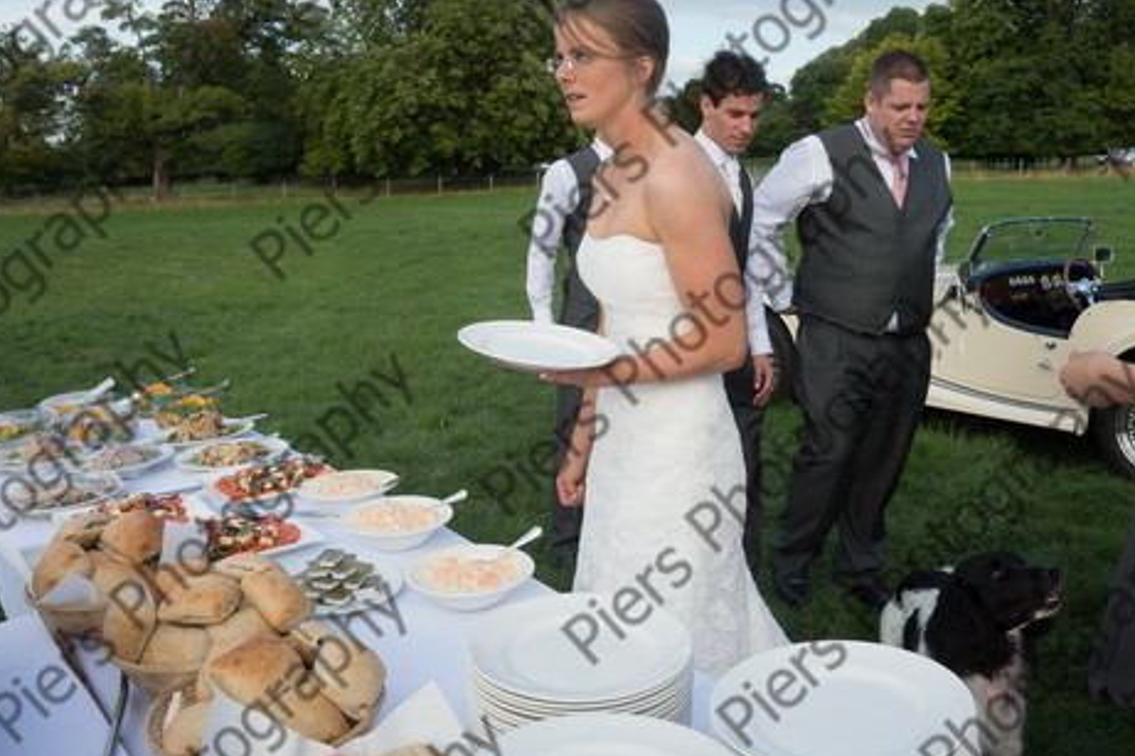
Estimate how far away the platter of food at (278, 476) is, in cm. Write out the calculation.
Endpoints: (220, 494), (324, 460)
Real size ≈ 32.4 cm
Size in pixels = √((324 - 220)² + (494 - 460)²) = 109 px
Focal length ≈ 940 px
Depth = focal length × real size / size in pixels = 940 × 32.4 / 109 = 279.4 cm
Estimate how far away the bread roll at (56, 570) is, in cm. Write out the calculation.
Endpoints: (28, 586), (89, 554)
Real size ≈ 13.8 cm
Size in pixels = √((89 - 28)² + (586 - 554)²) = 69 px
Depth = focal length × real size / size in pixels = 940 × 13.8 / 69 = 188.0 cm
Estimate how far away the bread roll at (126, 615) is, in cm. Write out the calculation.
Endpoints: (139, 578), (123, 661)
Real size ≈ 15.2 cm
Size in pixels = √((139 - 123)² + (661 - 578)²) = 85 px
Depth = focal length × real size / size in pixels = 940 × 15.2 / 85 = 168.1 cm
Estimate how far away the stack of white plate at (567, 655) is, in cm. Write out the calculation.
Endpoints: (466, 665), (692, 654)
Real size ≈ 34.2 cm
Size in pixels = √((692 - 466)² + (665 - 654)²) = 226 px
Depth = focal length × real size / size in pixels = 940 × 34.2 / 226 = 142.2 cm
